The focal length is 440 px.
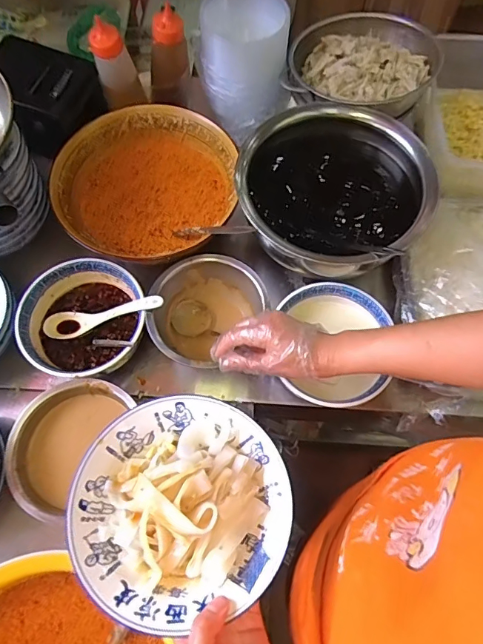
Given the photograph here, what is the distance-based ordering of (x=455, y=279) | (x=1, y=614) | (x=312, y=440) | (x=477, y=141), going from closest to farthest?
(x=1, y=614) → (x=455, y=279) → (x=477, y=141) → (x=312, y=440)

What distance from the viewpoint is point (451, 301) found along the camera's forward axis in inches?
24.59

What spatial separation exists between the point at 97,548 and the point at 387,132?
68.7 cm

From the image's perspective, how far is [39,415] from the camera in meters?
0.584

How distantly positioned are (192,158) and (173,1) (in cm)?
76.8

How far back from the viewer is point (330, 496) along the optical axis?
132.0cm

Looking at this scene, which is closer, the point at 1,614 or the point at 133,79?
the point at 1,614

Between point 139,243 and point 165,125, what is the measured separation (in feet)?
0.710

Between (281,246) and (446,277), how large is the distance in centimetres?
25.0

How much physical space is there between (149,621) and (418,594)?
0.236m

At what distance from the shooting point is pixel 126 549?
40.0 cm

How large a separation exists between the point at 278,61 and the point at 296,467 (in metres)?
1.067

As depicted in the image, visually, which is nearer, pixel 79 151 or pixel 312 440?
pixel 79 151

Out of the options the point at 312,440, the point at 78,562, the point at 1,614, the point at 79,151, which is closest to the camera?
the point at 78,562

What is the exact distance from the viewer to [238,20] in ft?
2.427

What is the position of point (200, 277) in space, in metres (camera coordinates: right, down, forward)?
(-0.065, -0.071, 0.701)

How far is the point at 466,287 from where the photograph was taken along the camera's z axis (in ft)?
2.069

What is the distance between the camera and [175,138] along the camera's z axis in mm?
753

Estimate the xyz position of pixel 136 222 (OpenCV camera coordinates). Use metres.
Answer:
(-0.169, -0.161, 0.710)

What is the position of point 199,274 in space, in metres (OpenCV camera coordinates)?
(-0.066, -0.075, 0.698)

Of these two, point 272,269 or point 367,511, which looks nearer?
point 367,511

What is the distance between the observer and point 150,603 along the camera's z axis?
378 millimetres

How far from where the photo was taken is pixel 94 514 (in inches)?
16.00
